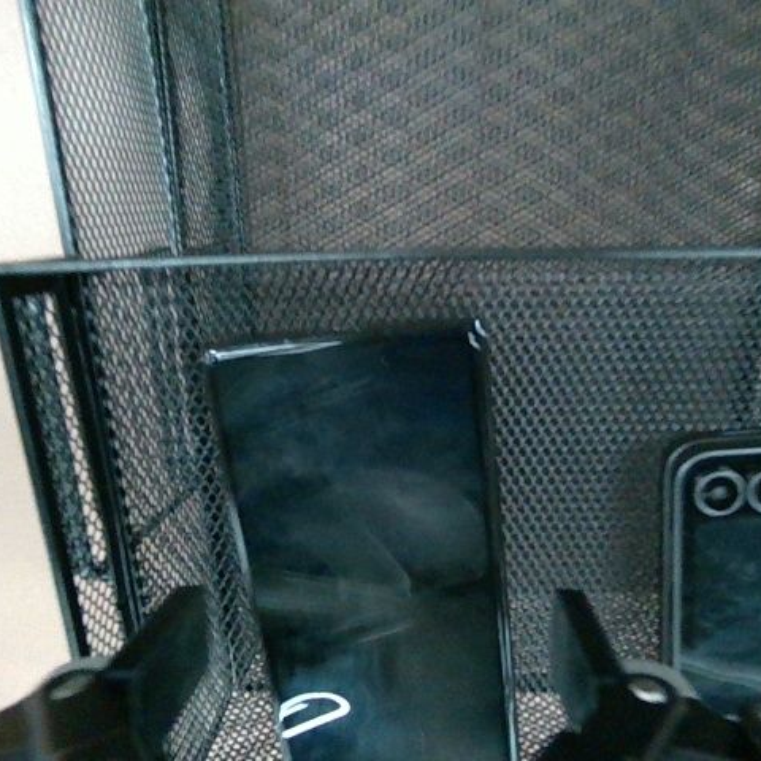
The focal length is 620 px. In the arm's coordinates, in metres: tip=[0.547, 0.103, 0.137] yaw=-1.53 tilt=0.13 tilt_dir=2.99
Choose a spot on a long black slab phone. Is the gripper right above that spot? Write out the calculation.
Long black slab phone: at (357, 523)
Spot straight below the gripper: (386, 593)
Gap right in the image ≈ -0.007 m
Gap up in the image ≈ 0.021 m
Image right, in the arm's axes = (cos(yaw), sin(yaw)) = (cos(-1.53), sin(-1.53)) = (0.041, -0.999)
Image up, in the arm's axes = (-sin(yaw), cos(yaw)) = (0.999, 0.041)
Move = gap right × image right + gap up × image up = -0.007 × (0.041, -0.999) + 0.021 × (0.999, 0.041) = (0.021, 0.008) m
Goal = tip + move = (0.547, 0.103) + (0.021, 0.008) = (0.568, 0.111) m
Distance to move = √(0.021² + 0.008²) = 0.022 m
Lined up (within 0.02 m)? 0.022 ≥ 0.02, so no
